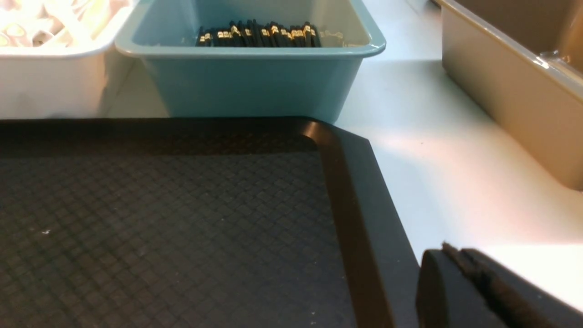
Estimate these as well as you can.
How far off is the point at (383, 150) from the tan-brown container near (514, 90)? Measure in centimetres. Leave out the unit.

12.9

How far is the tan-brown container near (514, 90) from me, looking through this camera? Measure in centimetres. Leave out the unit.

37.9

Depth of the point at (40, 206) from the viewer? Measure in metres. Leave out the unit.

0.294

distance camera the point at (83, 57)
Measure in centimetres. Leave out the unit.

34.0

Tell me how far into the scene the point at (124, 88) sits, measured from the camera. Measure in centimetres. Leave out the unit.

44.6

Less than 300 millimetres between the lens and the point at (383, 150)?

No

